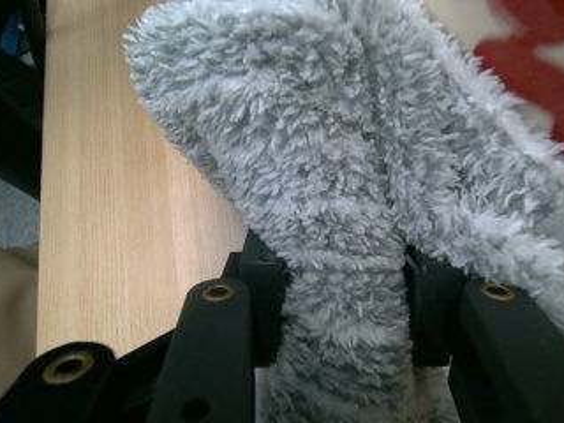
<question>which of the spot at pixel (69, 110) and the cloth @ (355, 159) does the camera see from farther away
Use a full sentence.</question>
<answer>Of the spot at pixel (69, 110) and the cloth @ (355, 159), the one sitting further away is the spot at pixel (69, 110).</answer>
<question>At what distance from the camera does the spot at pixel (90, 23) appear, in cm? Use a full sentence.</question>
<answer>The z-distance from the camera to the spot at pixel (90, 23) is 25.2 centimeters.</answer>
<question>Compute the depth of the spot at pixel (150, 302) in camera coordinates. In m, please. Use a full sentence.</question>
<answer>The camera is separated from the spot at pixel (150, 302) by 0.177 meters.</answer>
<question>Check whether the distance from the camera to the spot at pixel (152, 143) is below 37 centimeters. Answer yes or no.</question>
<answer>Yes.</answer>
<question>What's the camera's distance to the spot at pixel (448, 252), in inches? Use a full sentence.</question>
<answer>From the viewpoint of this photo, the spot at pixel (448, 252) is 3.1 inches away.</answer>
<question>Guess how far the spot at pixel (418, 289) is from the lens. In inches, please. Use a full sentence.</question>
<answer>From the lens, the spot at pixel (418, 289) is about 3.1 inches away.</answer>
